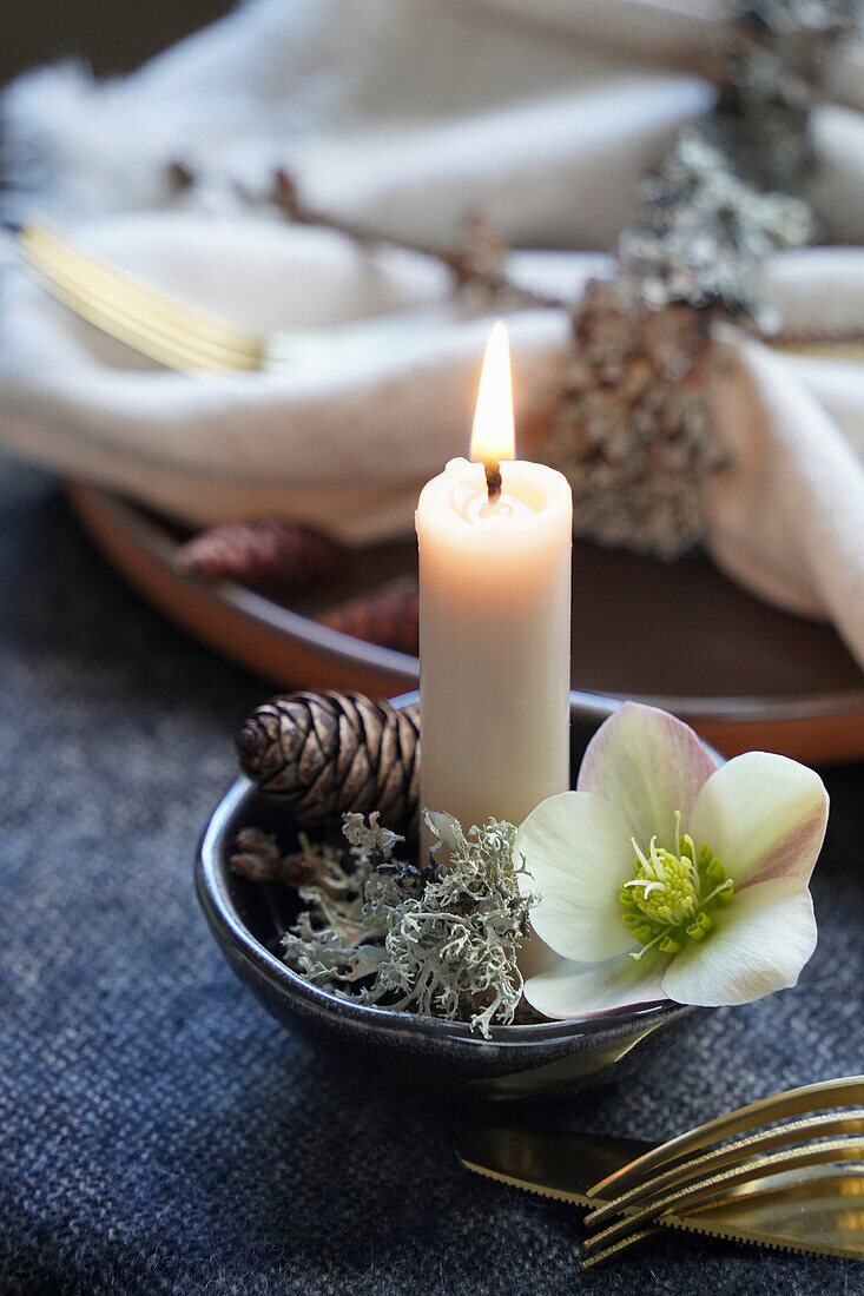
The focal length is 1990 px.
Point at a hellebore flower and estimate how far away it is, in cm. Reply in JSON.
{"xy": [671, 871], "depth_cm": 29.3}
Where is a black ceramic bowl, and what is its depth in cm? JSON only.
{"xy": [402, 1032], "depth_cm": 27.5}
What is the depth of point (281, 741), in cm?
30.4
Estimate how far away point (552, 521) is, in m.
0.273
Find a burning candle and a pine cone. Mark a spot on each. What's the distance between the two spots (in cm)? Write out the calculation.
Burning candle: at (493, 620), depth: about 27.6 cm
Pine cone: at (335, 756), depth: about 30.9 cm
Difference across the image: about 3.1 cm
Depth difference = 30.9 - 27.6 = 3.3 cm
Total distance = sqrt(difference across the image^2 + depth difference^2) = sqrt(3.1^2 + 3.3^2) = 4.5 cm
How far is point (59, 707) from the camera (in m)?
0.448
